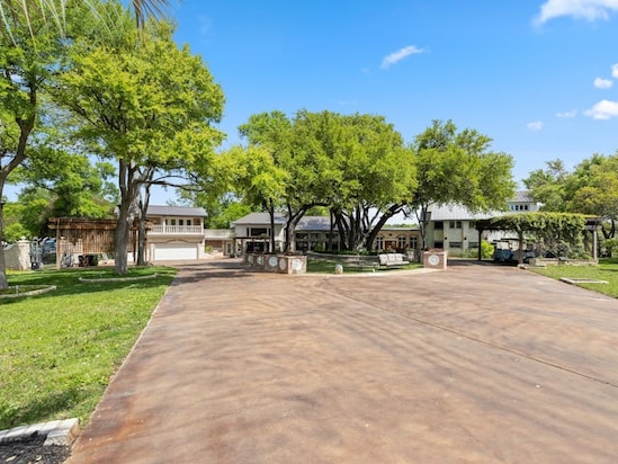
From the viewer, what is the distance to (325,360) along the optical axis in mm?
5652

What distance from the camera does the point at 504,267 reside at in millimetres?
23390

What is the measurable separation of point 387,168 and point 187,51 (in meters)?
10.9

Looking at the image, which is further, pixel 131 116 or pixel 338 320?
pixel 131 116

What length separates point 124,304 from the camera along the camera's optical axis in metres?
10.6

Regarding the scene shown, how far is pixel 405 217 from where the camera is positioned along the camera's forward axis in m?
34.5

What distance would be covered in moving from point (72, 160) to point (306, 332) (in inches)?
553

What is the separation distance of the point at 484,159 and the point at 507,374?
77.1 feet

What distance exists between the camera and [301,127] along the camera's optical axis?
24.3 m

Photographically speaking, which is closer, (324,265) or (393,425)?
(393,425)

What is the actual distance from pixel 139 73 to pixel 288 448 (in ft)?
48.3

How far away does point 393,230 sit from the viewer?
48.2 m

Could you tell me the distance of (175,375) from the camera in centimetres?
523

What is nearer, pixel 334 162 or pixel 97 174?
pixel 334 162

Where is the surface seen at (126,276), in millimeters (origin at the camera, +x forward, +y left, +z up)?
(18318, 8461, -2073)

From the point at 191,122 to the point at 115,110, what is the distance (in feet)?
9.25

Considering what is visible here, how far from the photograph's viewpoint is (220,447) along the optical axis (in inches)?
135

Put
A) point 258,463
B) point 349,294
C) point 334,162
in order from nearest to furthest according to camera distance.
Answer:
point 258,463 → point 349,294 → point 334,162

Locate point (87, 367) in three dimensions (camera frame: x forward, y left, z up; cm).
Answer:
(549, 308, -189)

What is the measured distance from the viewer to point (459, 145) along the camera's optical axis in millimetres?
27657

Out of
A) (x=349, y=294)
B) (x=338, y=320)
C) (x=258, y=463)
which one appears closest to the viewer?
(x=258, y=463)

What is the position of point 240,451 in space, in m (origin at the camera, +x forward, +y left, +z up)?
(3.36, 0.59, -1.91)

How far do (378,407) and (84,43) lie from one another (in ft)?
53.2
